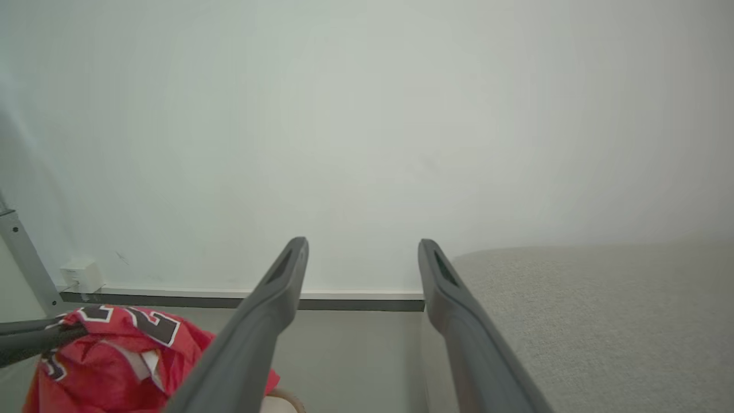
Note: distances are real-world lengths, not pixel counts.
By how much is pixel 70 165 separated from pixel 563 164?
48.90 inches

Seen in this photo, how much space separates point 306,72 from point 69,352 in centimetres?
58.5

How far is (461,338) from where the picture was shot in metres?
0.069

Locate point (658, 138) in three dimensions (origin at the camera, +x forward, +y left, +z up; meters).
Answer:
(0.592, -0.651, 0.199)

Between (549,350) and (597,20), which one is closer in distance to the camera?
(549,350)

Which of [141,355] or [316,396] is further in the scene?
[316,396]

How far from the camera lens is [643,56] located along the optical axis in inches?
20.86

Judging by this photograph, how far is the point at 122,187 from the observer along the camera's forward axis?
0.734 meters

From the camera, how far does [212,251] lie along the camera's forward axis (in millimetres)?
799

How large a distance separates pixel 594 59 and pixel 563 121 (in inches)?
4.92

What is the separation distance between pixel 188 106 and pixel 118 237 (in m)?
0.470

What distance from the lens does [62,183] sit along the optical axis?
2.432 feet

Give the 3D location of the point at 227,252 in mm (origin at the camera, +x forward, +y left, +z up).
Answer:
(797, 391, -70)

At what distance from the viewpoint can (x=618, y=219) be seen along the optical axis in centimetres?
67.8

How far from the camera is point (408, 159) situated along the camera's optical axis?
0.656 metres

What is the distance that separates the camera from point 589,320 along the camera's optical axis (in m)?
0.296

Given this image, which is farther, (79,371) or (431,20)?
(431,20)
